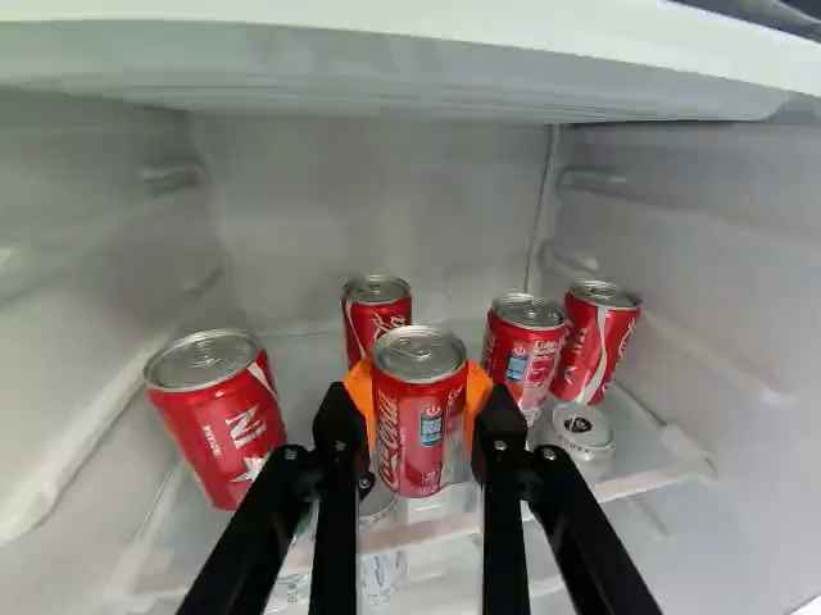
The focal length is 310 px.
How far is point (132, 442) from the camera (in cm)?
17.8
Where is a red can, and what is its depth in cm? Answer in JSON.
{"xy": [212, 391], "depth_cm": 15.1}
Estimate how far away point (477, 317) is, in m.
0.439
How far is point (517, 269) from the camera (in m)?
0.418
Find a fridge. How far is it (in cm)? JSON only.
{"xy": [212, 160], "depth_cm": 29.4}
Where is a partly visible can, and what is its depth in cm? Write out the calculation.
Pixel: (526, 329)
Edges: (483, 347), (554, 367)
Span in the image = sqrt((554 - 483)**2 + (367 - 347)**2) = 74 px
True span ~ 5.1 cm
Depth = focal length * true span / span in the image = 310 * 5.1 / 74 = 21.4 cm
